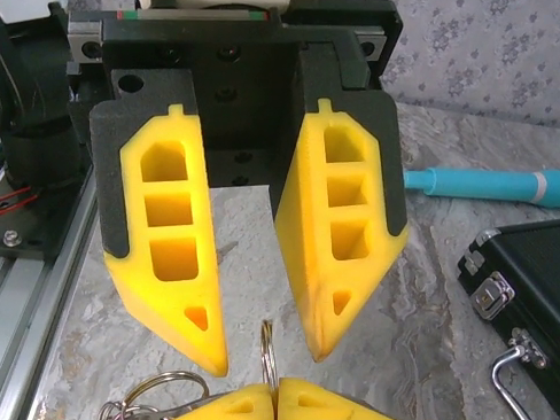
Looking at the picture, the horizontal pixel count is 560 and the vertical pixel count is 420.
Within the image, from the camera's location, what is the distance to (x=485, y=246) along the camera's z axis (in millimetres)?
391

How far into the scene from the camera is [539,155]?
66.2 centimetres

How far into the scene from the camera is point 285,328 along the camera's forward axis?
354mm

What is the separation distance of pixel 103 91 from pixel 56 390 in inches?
9.12

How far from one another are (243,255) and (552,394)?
272 millimetres

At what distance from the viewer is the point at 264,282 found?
0.384 meters

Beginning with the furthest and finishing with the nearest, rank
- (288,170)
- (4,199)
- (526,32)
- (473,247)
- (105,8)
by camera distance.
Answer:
(526,32) > (105,8) > (473,247) > (4,199) > (288,170)

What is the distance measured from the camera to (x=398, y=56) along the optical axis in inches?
27.46

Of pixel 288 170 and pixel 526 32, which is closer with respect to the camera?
pixel 288 170

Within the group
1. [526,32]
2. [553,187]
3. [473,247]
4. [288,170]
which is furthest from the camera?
[526,32]

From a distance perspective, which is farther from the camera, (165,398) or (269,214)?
(269,214)

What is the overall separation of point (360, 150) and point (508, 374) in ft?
1.083

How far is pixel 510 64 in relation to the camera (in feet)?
2.356

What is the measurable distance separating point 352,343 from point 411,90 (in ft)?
1.665

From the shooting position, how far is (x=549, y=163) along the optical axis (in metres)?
0.649

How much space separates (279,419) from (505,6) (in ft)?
2.430

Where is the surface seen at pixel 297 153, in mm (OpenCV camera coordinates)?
(5, -16, 128)

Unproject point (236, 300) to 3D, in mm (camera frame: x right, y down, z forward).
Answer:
(-35, 74, 365)

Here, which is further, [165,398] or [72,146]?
[72,146]

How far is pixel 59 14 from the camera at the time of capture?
33.2 cm

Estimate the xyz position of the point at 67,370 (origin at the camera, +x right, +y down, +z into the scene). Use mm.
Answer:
(-145, 109, 294)

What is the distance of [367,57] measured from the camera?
148mm

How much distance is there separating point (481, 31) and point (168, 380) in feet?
2.144
